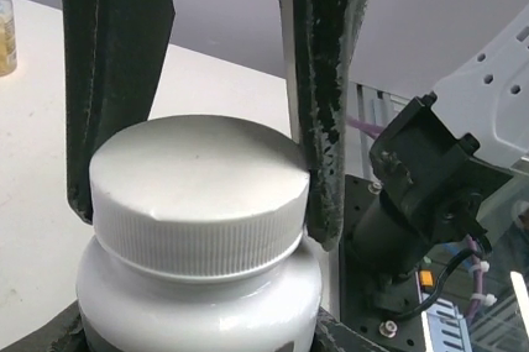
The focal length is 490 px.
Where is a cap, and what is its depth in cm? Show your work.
Position in the image: (198, 196)
Opposite edges: (92, 197), (305, 197)
Apparent size = 305 - 92 = 213 px
Real size ≈ 3.6 cm
Distance = focal length * real size / apparent size = 490 * 3.6 / 213 = 8.3 cm
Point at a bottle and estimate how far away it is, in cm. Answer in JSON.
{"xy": [198, 279], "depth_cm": 7.8}
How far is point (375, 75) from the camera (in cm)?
65.0
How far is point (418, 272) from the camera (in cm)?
42.6
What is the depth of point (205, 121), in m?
0.098
